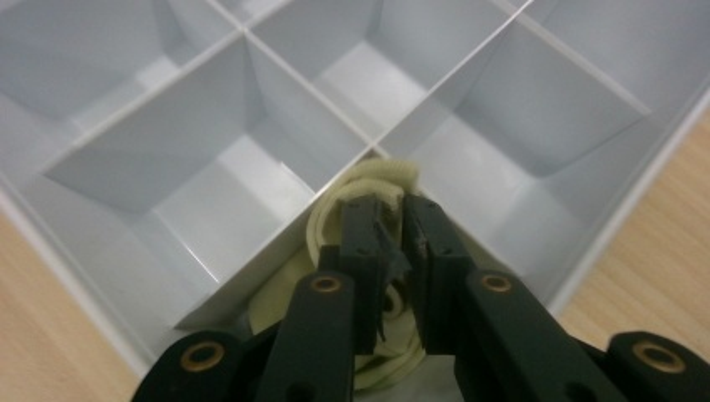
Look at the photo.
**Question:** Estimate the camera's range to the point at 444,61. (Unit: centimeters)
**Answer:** 17.8 cm

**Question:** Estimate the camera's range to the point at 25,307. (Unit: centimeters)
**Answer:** 14.4 cm

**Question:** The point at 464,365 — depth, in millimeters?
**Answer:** 68 mm

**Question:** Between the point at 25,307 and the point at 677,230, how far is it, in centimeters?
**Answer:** 29.3 cm

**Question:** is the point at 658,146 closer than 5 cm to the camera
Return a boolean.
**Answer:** False

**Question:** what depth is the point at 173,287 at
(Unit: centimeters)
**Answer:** 14.9 cm

